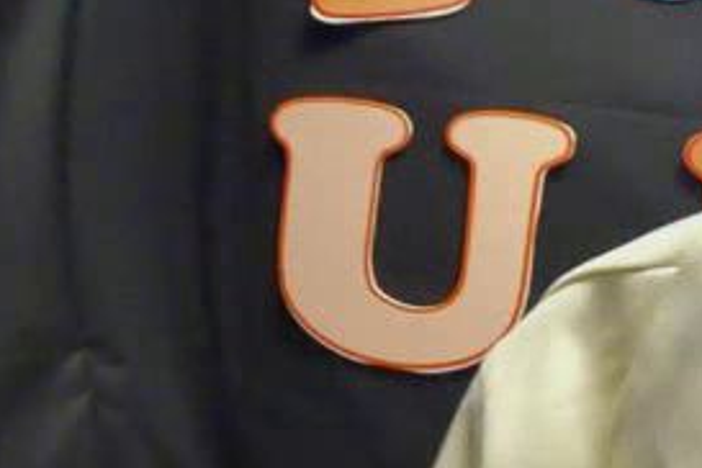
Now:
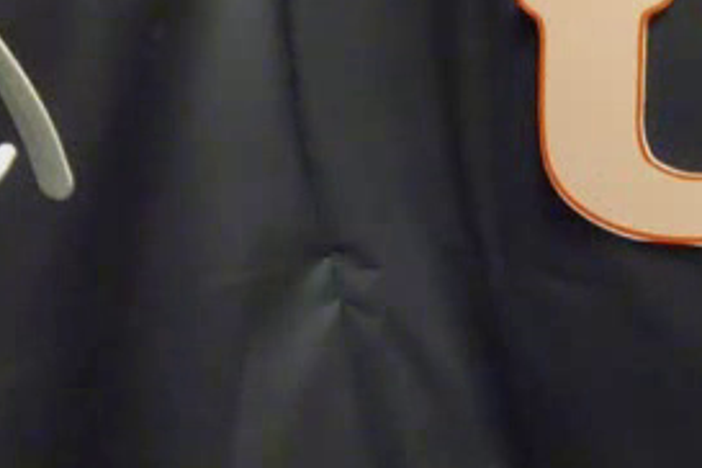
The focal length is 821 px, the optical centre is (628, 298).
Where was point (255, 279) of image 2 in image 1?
[14, 367]
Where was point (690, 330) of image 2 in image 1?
[398, 445]
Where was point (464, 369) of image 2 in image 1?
[197, 464]
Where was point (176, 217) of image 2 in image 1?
out of view
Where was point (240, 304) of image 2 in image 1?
out of view
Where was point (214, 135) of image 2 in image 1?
out of view
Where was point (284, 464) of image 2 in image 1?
out of view
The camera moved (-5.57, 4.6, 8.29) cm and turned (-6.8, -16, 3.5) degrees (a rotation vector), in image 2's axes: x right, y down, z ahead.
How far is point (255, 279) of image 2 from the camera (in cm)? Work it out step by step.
In image 1: (14, 367)
Lens distortion: too large to triangulate
Estimated depth ≈ 75.5 cm
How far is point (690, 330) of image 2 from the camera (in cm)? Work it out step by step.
In image 1: (398, 445)
Lens distortion: too large to triangulate
Estimated depth ≈ 80.3 cm
